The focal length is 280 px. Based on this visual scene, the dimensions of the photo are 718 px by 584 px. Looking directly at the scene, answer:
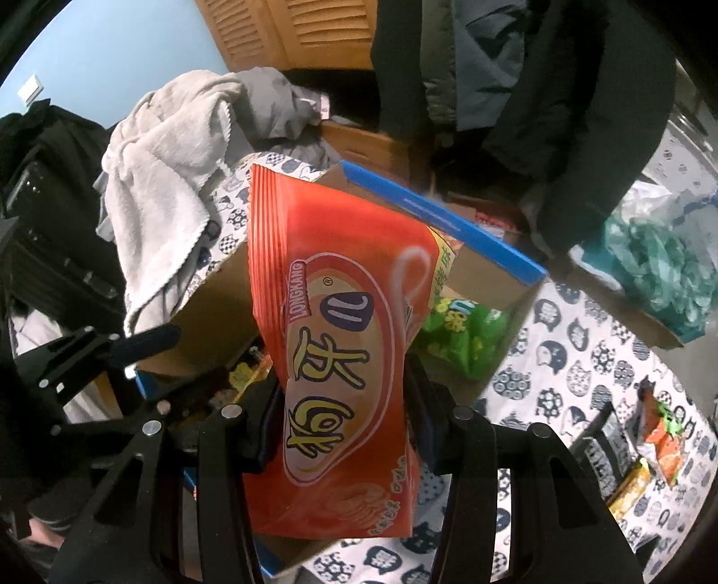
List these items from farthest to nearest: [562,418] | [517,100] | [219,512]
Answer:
[517,100] > [562,418] > [219,512]

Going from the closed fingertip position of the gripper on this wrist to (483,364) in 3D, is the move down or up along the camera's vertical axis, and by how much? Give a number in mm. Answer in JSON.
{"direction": "down", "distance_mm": 22}

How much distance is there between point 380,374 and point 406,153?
71.9 centimetres

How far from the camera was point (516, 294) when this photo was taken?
8.34 inches

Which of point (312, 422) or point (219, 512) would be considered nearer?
point (219, 512)

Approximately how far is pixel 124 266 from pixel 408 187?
74.1 centimetres

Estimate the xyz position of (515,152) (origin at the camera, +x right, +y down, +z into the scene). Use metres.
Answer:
(0.309, -0.254, 0.394)

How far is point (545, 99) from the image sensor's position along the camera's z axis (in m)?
0.290

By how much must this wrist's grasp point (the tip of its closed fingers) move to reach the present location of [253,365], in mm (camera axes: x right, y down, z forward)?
(-102, 44, 150)

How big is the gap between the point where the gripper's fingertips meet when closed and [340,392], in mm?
48

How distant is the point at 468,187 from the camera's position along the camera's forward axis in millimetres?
678

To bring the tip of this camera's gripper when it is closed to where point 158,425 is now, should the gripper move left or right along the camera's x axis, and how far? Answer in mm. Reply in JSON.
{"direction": "left", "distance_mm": 58}

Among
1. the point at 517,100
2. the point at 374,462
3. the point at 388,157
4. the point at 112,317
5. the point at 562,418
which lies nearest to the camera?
the point at 374,462

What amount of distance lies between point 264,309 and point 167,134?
17.44 inches

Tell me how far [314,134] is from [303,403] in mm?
912

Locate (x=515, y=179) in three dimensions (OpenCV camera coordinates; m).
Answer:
(0.445, -0.293, 0.593)

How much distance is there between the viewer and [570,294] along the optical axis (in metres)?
0.244

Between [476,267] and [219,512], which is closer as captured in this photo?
[219,512]

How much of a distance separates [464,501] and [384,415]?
4.3 cm

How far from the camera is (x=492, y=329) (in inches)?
8.59

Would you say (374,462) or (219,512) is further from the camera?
(374,462)

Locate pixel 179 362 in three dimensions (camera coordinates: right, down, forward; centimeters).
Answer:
(-17.9, 7.6, 24.9)

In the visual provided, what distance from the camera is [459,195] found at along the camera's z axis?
691mm

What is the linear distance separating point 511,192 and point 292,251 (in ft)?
2.366

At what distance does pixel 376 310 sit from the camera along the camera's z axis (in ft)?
0.298

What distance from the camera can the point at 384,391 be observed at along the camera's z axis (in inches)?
3.37

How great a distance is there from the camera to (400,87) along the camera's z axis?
421 millimetres
